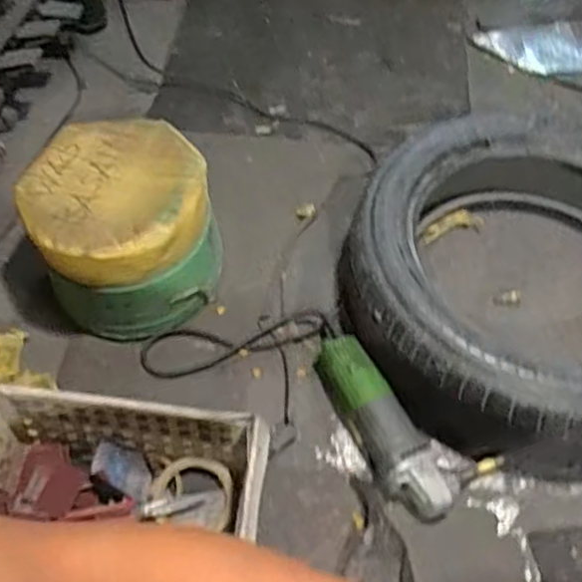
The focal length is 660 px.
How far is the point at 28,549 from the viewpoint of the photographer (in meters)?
0.28

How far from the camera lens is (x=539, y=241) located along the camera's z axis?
104.0cm

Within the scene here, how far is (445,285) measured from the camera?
102.1cm

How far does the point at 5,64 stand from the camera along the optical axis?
3.836 feet

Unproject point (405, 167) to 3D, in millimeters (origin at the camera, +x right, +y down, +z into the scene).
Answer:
(160, -172, 920)

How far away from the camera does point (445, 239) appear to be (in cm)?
105.3

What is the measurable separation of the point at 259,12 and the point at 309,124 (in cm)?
41.0

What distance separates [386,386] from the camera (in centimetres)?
83.9

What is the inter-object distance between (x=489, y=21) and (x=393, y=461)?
109.1 centimetres

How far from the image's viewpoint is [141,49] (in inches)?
61.68

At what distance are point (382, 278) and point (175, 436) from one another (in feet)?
1.03

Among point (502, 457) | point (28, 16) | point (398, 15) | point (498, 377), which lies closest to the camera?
point (498, 377)

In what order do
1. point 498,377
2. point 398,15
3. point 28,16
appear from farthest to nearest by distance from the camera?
point 398,15, point 28,16, point 498,377

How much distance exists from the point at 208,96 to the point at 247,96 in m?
0.10

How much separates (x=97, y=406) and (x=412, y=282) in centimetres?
39.5

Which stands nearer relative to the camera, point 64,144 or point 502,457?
point 502,457

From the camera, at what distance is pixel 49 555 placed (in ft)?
0.92

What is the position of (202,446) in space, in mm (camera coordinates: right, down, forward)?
(-107, 188, 799)

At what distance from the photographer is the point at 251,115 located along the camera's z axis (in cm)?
129.2

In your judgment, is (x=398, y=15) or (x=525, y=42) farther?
(x=398, y=15)

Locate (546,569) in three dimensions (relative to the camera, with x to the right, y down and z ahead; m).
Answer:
(0.295, 0.322, 0.772)

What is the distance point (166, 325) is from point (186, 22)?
0.94 metres

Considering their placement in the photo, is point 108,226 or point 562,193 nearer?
point 108,226
